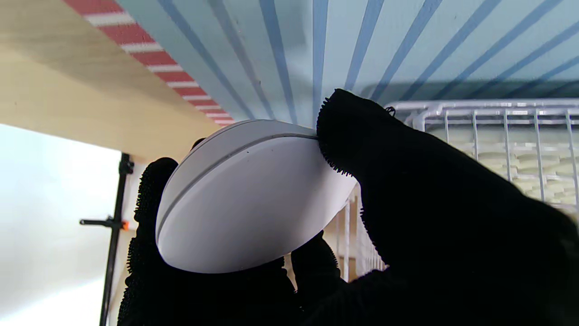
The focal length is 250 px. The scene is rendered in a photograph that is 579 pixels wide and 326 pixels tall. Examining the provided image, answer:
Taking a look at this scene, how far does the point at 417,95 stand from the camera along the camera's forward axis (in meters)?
0.15

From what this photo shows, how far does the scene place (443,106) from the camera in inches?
5.37

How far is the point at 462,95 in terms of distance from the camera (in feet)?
0.49

